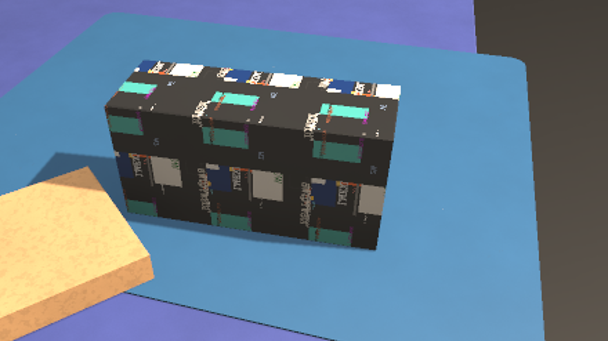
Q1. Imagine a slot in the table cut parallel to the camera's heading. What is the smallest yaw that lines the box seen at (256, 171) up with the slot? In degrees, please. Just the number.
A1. 81

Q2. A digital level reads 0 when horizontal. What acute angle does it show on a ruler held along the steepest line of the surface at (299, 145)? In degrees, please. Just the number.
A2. 90

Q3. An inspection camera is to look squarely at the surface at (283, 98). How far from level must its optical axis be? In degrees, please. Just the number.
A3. 90

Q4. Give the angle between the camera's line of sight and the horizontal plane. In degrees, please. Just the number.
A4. 37

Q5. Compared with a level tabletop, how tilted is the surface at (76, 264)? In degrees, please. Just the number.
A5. 0

